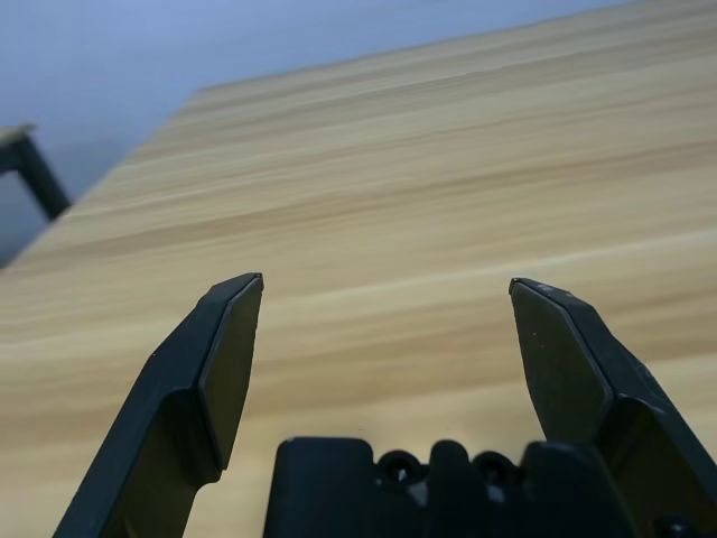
> Quick one: depth of pixel (108, 137) in m?
approximately 1.011 meters
> Less than 0.5 meters from the camera: is that where pixel (103, 133) is?
no
> Give an estimate of the distance between pixel (5, 219) and pixel (697, 212). Measure in m.
approximately 1.503 meters
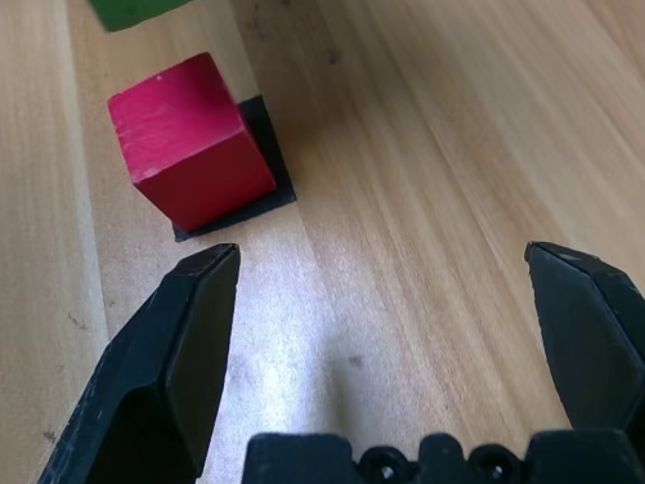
> Quick one: depth of pixel (286, 74) in m?
approximately 0.218 meters
> Less than 0.28 meters from the camera: is that where pixel (565, 240) is?
yes
> Give an estimate of the distance between pixel (303, 367) and pixel (608, 67). Measure in m.
approximately 0.162 meters
